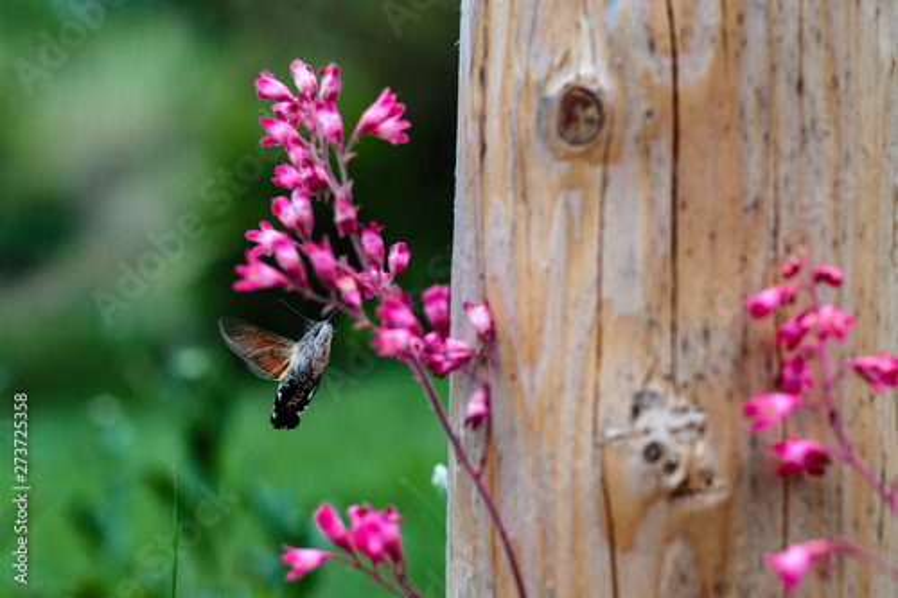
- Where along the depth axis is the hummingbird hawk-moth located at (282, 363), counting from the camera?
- 52.0 cm
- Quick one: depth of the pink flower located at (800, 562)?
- 36.7 cm
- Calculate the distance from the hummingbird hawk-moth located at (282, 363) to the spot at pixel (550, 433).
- 14.0 cm
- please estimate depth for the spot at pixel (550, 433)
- 40.2 cm
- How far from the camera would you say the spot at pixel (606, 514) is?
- 39.4 cm
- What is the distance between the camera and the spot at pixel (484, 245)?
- 41.5 cm
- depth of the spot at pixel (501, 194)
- 41.1 cm
